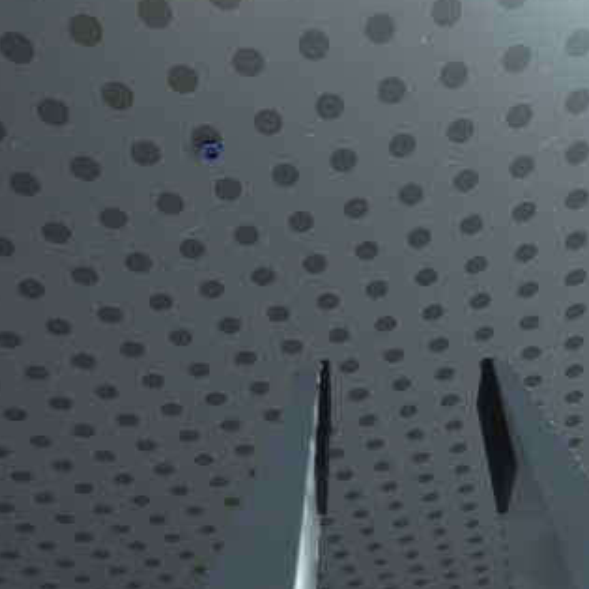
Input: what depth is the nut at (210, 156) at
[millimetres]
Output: Roughly 308 mm from the viewpoint.
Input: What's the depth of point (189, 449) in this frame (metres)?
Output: Point (189, 449) sits about 0.465 m away.
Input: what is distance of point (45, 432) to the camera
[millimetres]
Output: Close to 442 mm.
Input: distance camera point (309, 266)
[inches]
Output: About 14.1 in from the camera.
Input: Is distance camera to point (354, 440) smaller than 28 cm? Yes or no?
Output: No.
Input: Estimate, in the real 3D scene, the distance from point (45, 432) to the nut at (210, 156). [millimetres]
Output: I get 239 mm.
